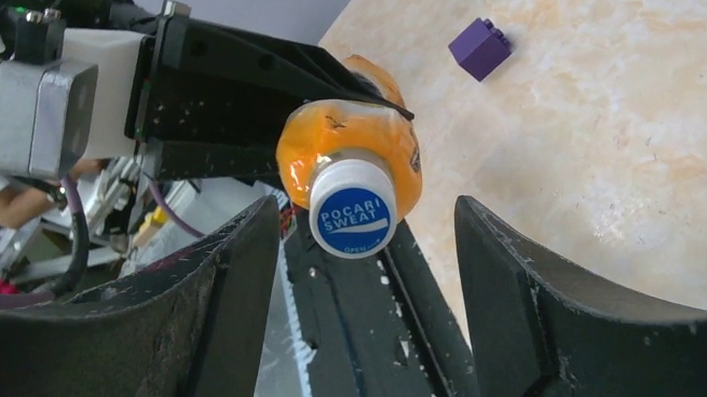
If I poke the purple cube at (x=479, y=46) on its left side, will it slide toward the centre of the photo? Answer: no
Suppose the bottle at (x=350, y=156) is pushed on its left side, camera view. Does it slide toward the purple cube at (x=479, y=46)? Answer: yes
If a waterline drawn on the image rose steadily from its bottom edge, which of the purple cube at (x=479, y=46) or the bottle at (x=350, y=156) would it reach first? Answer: the bottle
